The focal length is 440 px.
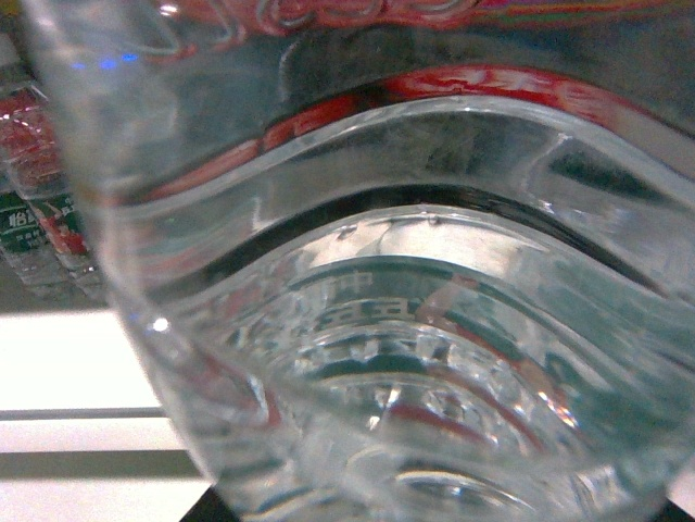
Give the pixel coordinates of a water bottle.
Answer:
(412, 325)

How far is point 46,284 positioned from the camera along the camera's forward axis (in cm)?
37.0

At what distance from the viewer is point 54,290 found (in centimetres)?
38.2

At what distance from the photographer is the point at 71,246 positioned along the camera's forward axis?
0.33 metres
